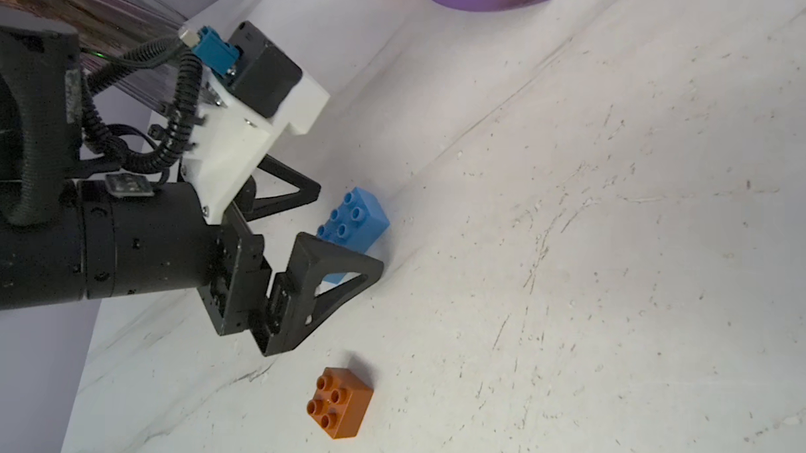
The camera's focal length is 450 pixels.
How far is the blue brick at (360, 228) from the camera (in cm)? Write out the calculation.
True span ~ 3.7 cm
Edges: (336, 208), (375, 241)
Apparent span = sqrt((375 - 336)**2 + (241 - 208)**2) = 51 px
Depth = focal length * true span / apparent span = 450 * 3.7 / 51 = 32.6 cm
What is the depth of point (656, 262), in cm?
21.7
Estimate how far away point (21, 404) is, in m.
0.574
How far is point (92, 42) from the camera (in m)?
0.420
